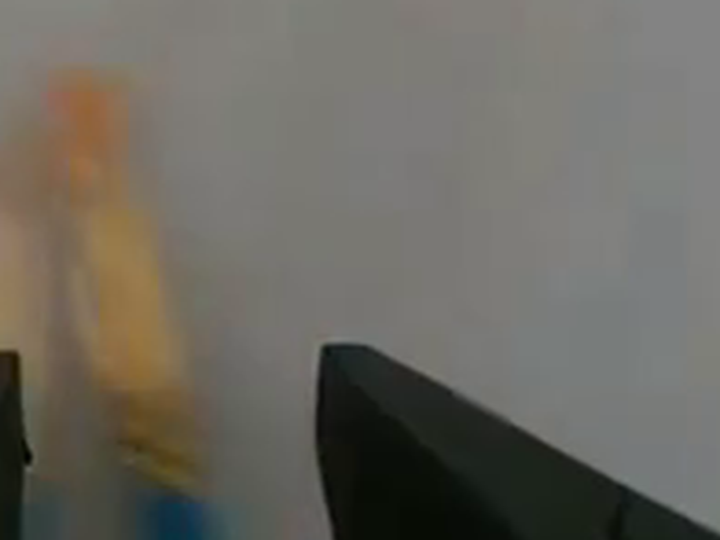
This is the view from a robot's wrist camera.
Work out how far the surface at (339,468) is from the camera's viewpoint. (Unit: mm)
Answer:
104 mm
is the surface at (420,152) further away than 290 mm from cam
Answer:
No
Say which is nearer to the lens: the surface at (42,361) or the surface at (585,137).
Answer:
The surface at (42,361)
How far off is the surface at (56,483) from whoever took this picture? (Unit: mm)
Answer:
115 mm
